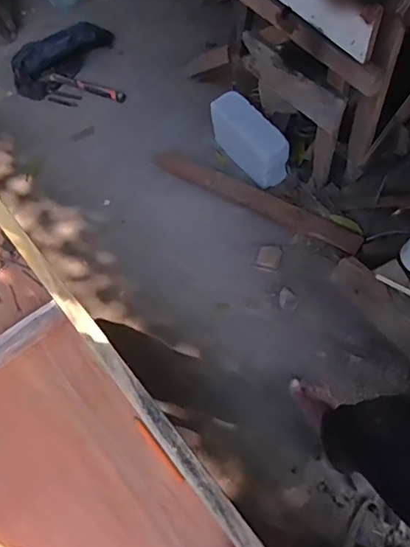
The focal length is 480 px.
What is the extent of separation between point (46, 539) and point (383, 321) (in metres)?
0.80

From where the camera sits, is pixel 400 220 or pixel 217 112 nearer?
pixel 400 220

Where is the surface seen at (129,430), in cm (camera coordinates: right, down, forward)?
(-14.5, 29.8, 98.5)

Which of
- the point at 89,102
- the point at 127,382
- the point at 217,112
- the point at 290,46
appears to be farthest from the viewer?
the point at 89,102

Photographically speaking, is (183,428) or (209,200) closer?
(183,428)

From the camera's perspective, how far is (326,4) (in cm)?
90.4

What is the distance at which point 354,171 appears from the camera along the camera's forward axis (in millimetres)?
1423

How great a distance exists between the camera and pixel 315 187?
1470mm

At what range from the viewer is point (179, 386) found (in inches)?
52.48

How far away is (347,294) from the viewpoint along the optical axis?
1.16 meters

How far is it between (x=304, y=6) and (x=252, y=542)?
101.9 centimetres

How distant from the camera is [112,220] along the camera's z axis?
158.7 cm

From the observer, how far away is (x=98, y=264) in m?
1.52

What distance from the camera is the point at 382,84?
996 millimetres

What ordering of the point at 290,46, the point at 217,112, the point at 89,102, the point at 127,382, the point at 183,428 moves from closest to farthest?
1. the point at 127,382
2. the point at 290,46
3. the point at 183,428
4. the point at 217,112
5. the point at 89,102

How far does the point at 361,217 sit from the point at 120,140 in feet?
2.94

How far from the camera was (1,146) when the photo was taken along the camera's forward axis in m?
1.73

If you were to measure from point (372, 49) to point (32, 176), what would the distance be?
1206mm

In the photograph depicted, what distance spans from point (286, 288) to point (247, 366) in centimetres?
24.3

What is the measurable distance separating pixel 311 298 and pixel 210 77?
0.94 m

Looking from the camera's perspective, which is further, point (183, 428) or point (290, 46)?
point (183, 428)

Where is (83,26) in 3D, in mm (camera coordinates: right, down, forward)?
(-455, -924, 1744)

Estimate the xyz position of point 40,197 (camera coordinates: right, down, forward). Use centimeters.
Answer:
(-55.5, -25.9, 164.1)
